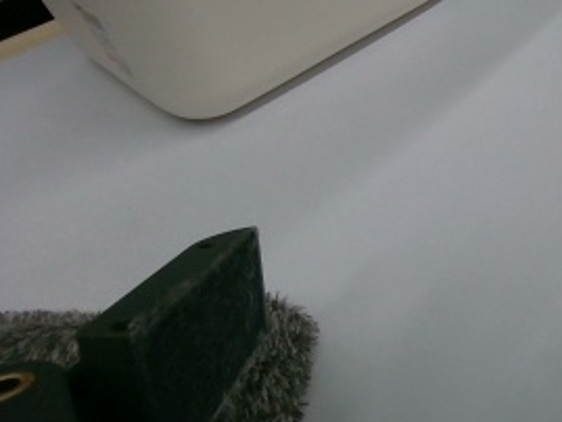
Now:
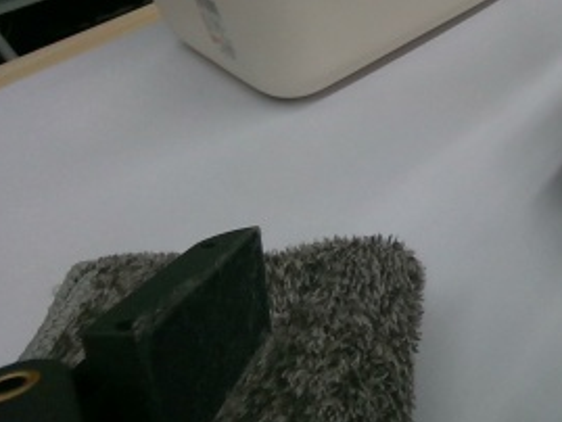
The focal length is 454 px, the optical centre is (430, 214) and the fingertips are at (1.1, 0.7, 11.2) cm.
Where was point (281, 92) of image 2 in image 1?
[191, 113]
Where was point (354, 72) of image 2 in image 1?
[276, 86]
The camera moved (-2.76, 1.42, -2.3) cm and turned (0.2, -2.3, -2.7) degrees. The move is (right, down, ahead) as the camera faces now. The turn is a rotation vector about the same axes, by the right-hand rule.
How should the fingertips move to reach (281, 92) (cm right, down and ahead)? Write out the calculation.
Same point in image 1: (191, 113)
Lens distortion: small
With the camera's turn undone = (191, 113) rotated by (-0.2, 2.3, 2.7) degrees = (219, 106)
Parallax in x = 219 − 281 = -62 px
Pixels from centre = 219 − 430 = -211 px
Depth = (focal length × move right − pixels from centre × move ahead) / parallax = (454 × (-2.76) − (-211) × (-2.3)) / (-62) = (-1253.04 − 485.3) / (-62) = -1738.34 / (-62) = 28.0 cm
Right of the camera = (x − centre x) × depth / focal length = (281 − 430) × 28.0 / 454 = -9.2 cm
Down from the camera = (y − centre y) × depth / focal length = (92 − 214) × 28.0 / 454 = -7.5 cm
Offset = (right, down, depth) − fingertips = (-9.2, -7.5, 28.0) − (1.1, 0.7, 11.2) = (-10.3, -8.2, 16.8) cm
Between the fingers? no
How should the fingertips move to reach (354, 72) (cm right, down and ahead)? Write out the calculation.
Same point in image 1: (276, 86)
Lens distortion: small
With the camera's turn undone = (276, 86) rotated by (-0.2, 2.3, 2.7) degrees = (302, 83)
Parallax in x = 302 − 354 = -52 px
Pixels from centre = 302 − 430 = -128 px
Depth = (focal length × move right − pixels from centre × move ahead) / parallax = (454 × (-2.76) − (-128) × (-2.3)) / (-52) = (-1253.04 − 294.4) / (-52) = -1547.44 / (-52) = 29.8 cm
Right of the camera = (x − centre x) × depth / focal length = (354 − 430) × 29.8 / 454 = -5.0 cm
Down from the camera = (y − centre y) × depth / focal length = (72 − 214) × 29.8 / 454 = -9.3 cm
Offset = (right, down, depth) − fingertips = (-5.0, -9.3, 29.8) − (1.1, 0.7, 11.2) = (-6.1, -10.0, 18.6) cm
Between the fingers? no
